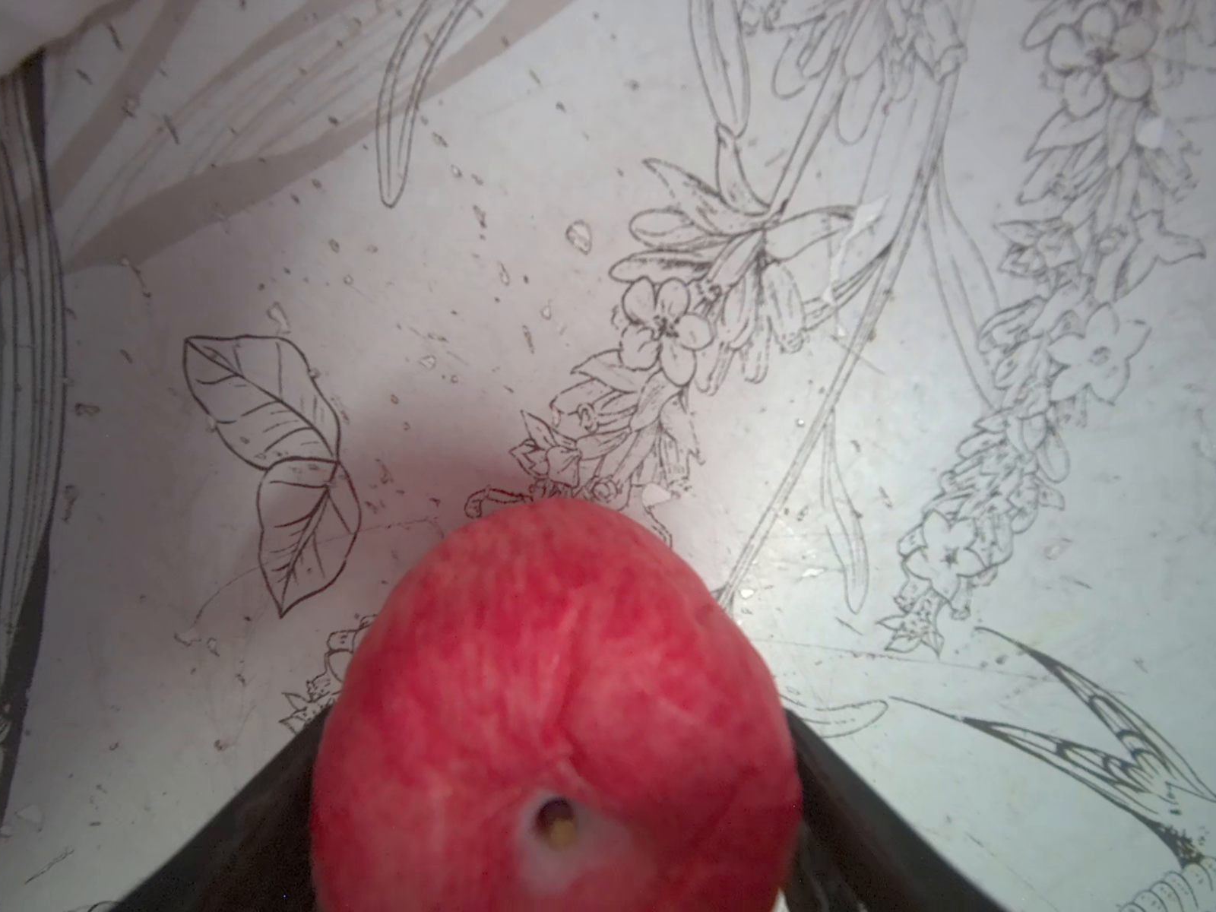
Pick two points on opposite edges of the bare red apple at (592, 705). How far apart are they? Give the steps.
True size ≈ 5.9 cm
Edge pixels: (334, 705), (780, 705)
Size in pixels = 780 − 334 = 446 px
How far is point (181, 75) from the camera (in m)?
0.109
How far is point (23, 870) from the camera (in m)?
0.143
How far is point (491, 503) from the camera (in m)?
0.123
